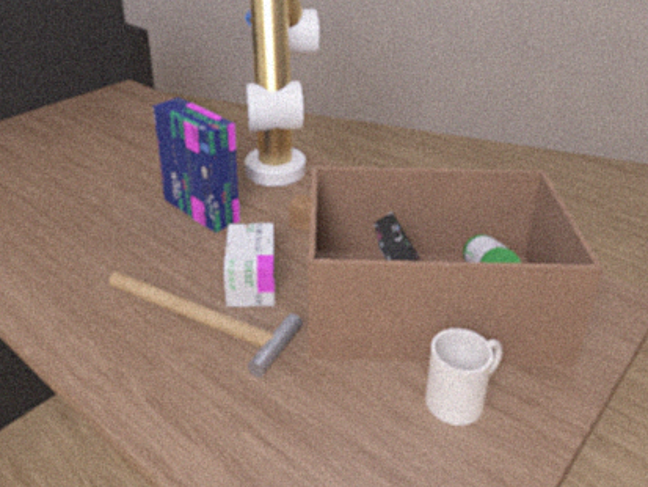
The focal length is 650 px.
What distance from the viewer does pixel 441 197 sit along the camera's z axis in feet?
3.577

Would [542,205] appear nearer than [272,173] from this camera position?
Yes

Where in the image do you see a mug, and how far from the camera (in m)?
(458,387), 0.830 m

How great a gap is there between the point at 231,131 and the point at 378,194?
11.04 inches

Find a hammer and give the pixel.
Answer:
(218,321)

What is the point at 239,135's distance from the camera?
1538 millimetres

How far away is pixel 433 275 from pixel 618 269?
2.112m

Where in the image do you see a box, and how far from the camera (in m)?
[198, 162], 1.143 m

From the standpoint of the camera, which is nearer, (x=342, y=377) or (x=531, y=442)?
(x=531, y=442)

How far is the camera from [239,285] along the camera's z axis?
1016 mm

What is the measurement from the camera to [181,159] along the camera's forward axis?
1182mm

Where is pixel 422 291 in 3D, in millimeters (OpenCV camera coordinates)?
(131, 62, 881)

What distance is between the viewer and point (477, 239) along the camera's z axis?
40.13 inches

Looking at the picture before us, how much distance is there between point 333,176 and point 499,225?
30.0cm

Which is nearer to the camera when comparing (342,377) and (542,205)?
(342,377)

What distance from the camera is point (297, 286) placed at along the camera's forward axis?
108.3 centimetres

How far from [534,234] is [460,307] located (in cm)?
28.5

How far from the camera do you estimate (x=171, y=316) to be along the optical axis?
101.9 cm

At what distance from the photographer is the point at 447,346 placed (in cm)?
88.6

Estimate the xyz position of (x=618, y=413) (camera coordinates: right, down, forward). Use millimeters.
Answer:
(907, 516, 2104)
